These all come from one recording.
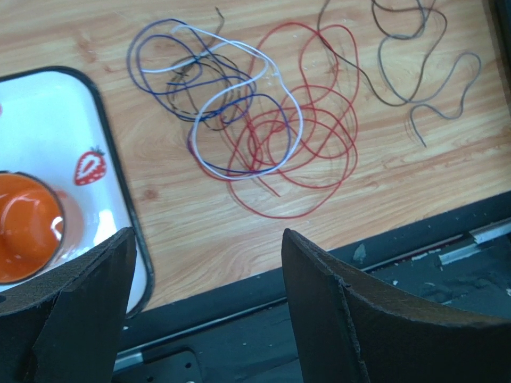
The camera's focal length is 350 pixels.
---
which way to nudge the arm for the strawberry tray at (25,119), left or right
left
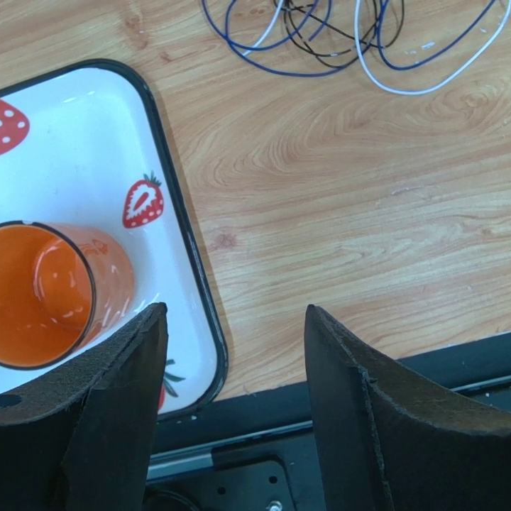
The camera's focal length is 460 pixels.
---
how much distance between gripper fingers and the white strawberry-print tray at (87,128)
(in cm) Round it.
25 centimetres
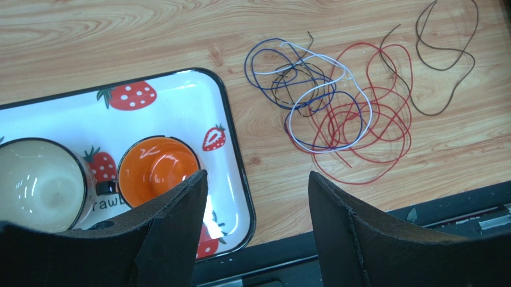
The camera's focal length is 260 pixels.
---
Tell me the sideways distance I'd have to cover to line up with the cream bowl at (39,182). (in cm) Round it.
left by 29 centimetres
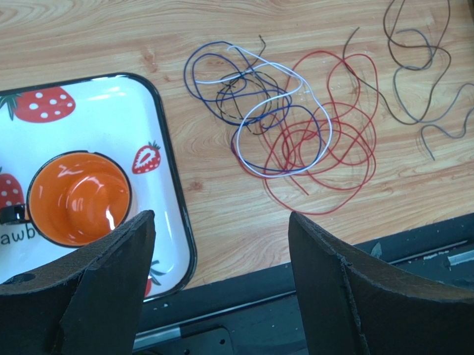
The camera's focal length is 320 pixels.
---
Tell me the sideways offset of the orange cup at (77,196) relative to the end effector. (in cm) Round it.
left by 16 centimetres
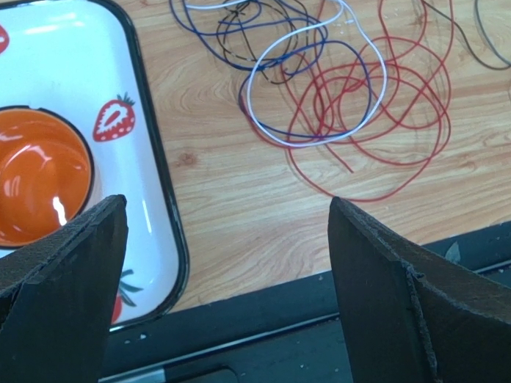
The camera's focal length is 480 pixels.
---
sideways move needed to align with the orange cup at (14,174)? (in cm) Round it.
left by 16 centimetres
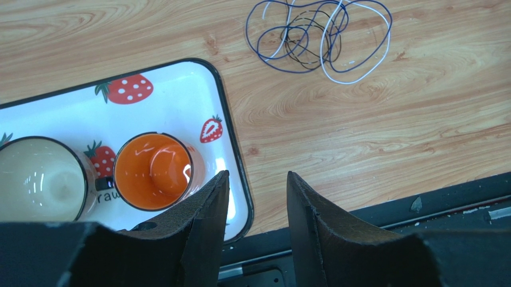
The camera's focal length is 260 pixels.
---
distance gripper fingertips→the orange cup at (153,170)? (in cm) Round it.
26 centimetres
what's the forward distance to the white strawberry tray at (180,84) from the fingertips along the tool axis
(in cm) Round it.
23 centimetres
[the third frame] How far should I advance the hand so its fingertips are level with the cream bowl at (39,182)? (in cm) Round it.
9 centimetres
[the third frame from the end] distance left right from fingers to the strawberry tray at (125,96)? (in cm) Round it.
left by 12 centimetres
